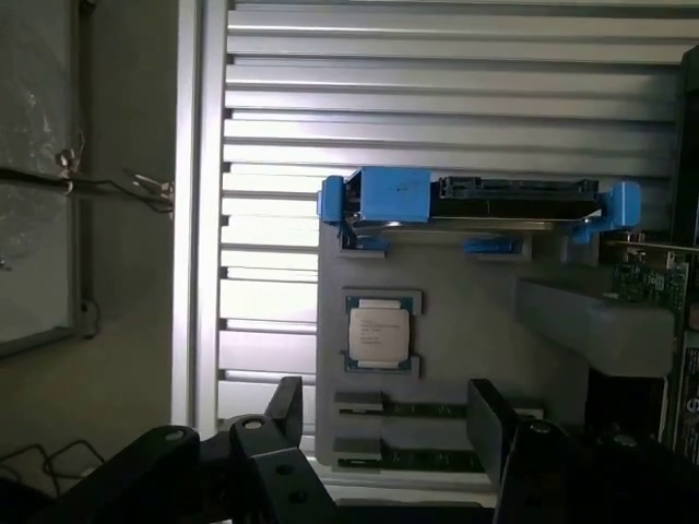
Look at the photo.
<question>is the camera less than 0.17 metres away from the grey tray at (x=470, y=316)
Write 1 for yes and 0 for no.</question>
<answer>0</answer>
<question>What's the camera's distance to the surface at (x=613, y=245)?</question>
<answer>about 0.262 metres</answer>
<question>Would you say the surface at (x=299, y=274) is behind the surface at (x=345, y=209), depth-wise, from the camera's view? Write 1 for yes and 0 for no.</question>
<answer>1</answer>
